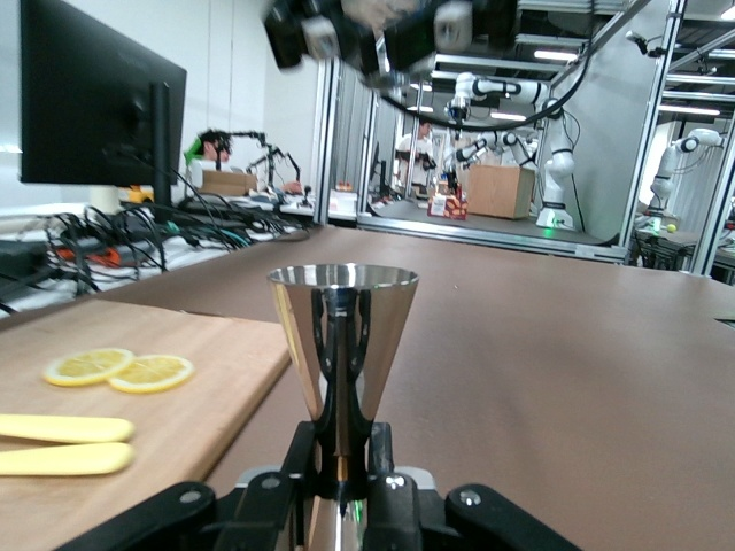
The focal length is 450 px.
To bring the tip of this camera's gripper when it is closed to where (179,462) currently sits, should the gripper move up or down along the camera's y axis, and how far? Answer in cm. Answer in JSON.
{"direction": "down", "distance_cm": 3.8}

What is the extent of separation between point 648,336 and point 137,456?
66.7cm

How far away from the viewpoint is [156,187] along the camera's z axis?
3.318ft

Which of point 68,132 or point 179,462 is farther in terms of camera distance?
point 68,132

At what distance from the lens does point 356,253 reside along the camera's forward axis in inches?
42.13

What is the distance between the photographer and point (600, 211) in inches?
91.69

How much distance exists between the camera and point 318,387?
0.130 m

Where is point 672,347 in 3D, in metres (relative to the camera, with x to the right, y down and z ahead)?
(0.414, 0.091, 0.606)

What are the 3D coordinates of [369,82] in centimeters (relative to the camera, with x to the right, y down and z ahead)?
(-0.2, -16.3, 36.4)

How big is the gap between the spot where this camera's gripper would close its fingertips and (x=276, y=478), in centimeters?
4.8

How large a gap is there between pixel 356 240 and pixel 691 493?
41.57 inches

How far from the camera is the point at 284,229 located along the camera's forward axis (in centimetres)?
131.5

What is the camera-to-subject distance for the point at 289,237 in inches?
47.10

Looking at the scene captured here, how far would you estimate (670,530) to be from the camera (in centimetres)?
25.8

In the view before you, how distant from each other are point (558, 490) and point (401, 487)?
0.219 metres

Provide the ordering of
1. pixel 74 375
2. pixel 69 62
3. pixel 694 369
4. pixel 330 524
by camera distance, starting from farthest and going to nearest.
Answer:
pixel 69 62 → pixel 694 369 → pixel 74 375 → pixel 330 524

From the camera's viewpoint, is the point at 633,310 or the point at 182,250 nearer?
the point at 633,310

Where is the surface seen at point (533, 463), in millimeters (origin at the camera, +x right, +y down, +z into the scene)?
(114, 128, 310)

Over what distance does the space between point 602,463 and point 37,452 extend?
354 mm

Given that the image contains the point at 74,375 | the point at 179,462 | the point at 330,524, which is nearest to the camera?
the point at 330,524

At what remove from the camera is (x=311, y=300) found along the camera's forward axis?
0.391ft

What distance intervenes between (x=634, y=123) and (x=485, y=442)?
7.230ft

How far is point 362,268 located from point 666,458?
12.48 inches

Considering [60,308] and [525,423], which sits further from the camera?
[60,308]

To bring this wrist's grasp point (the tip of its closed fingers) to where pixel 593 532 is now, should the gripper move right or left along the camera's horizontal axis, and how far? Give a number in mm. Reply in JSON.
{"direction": "right", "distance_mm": 137}

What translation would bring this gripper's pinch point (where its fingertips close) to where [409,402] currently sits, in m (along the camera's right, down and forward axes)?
(0.043, 0.041, 0.213)

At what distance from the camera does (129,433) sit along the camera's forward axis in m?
0.255
